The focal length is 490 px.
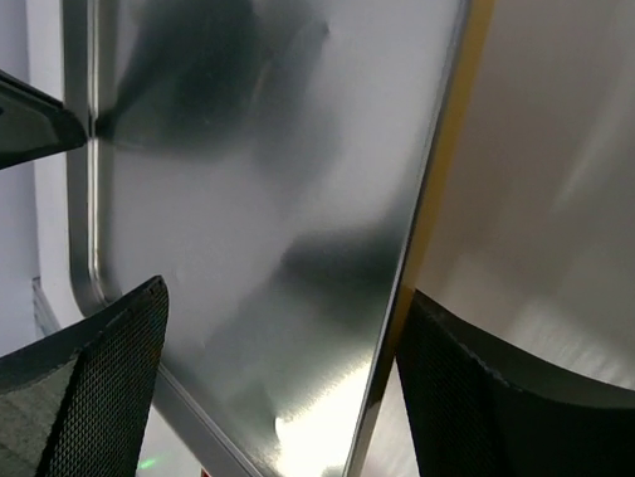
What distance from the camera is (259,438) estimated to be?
0.19m

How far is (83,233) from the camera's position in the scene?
25.2 centimetres

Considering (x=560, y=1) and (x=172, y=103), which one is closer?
(x=560, y=1)

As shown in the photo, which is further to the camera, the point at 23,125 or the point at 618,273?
the point at 23,125

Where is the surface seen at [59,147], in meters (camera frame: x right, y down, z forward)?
(-0.118, -0.042, 0.217)

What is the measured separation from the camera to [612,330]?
0.439 feet

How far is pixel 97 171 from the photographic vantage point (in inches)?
9.56

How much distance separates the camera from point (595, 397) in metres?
0.07

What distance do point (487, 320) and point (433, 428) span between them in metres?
0.07

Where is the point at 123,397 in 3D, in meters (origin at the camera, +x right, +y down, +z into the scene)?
(-0.041, 0.033, 0.101)

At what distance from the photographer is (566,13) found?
0.405 feet

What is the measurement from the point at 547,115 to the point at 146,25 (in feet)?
0.52

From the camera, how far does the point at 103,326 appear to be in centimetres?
9.8

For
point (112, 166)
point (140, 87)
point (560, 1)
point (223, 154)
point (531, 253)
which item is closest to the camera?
point (560, 1)

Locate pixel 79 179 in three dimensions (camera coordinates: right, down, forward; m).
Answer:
(-0.121, -0.030, 0.241)

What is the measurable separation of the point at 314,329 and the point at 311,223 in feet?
0.11

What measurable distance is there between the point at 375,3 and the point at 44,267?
0.63 metres

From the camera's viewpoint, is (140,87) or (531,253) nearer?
(531,253)

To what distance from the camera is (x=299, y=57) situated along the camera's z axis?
0.15m

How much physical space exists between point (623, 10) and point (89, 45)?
21.3 cm

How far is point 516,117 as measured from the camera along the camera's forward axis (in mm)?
138

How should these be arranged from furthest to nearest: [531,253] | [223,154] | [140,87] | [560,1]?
[140,87] → [223,154] → [531,253] → [560,1]

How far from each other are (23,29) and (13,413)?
21.52 inches
